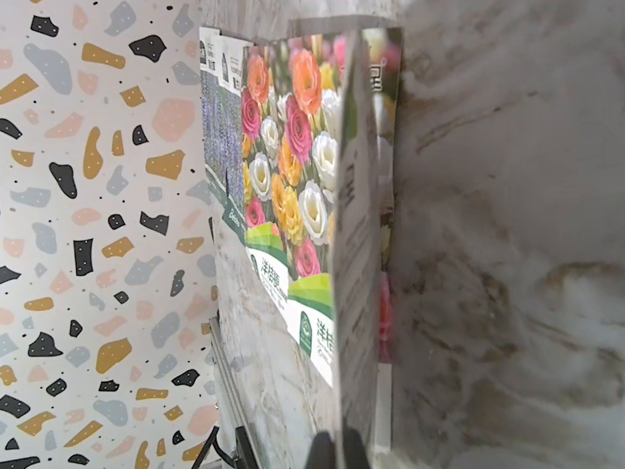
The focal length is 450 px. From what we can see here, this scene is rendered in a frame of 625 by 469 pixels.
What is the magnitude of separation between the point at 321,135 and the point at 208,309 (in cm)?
59.4

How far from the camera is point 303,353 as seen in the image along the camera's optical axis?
0.31 meters

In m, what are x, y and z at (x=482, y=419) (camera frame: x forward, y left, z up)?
(0.143, -0.054, -0.054)

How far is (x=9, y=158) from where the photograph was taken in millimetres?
588

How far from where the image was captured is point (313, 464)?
8.5 centimetres

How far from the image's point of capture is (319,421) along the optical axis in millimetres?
303

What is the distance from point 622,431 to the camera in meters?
0.10

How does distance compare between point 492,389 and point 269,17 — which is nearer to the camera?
point 492,389

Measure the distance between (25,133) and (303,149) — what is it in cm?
50.2

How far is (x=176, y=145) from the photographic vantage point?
25.61 inches

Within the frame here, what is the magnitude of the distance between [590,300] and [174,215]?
64.6 centimetres

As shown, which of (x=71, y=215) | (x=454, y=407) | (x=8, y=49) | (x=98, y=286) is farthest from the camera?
(x=98, y=286)

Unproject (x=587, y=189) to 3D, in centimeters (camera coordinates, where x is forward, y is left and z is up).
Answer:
(9.7, -6.2, 1.0)

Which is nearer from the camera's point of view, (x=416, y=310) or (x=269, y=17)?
(x=416, y=310)

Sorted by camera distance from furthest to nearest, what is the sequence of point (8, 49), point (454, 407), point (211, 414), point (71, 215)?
point (211, 414) > point (71, 215) > point (8, 49) > point (454, 407)

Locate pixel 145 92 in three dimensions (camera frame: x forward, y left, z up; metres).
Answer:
(0.612, 0.226, 0.182)

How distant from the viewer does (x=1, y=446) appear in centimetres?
71.8

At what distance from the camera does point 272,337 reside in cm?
38.8

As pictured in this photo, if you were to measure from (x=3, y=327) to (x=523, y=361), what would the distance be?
0.73m

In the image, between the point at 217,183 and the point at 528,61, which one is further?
the point at 217,183

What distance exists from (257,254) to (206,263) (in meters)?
0.39

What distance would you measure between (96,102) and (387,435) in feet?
1.84

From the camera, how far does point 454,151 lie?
136mm
